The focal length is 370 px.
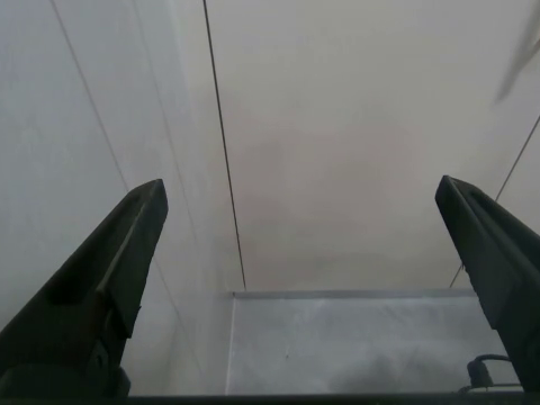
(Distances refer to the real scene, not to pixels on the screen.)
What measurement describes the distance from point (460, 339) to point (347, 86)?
0.599 meters

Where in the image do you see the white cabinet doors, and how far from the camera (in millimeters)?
(368, 146), 485 millimeters

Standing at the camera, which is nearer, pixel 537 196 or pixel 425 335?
pixel 537 196

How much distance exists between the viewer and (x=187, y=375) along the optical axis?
1.348 ft

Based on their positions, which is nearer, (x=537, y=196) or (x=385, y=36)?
(x=385, y=36)

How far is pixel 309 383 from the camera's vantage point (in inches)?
26.68

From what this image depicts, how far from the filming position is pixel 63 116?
183 mm

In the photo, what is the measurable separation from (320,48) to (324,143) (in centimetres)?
12.4

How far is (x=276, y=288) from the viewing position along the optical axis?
0.722 meters

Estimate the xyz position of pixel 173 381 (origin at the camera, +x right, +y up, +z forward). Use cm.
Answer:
(-9.5, -17.8, 36.0)

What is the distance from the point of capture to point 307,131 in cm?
47.0

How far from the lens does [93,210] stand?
8.28 inches

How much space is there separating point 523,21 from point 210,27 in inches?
12.79

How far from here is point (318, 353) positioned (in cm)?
71.4

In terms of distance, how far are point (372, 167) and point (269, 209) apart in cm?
16.6

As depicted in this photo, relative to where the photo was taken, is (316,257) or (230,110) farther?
(316,257)

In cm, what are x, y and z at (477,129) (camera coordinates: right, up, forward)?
(26.7, 9.3, 46.4)

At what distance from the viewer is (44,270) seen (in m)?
0.167
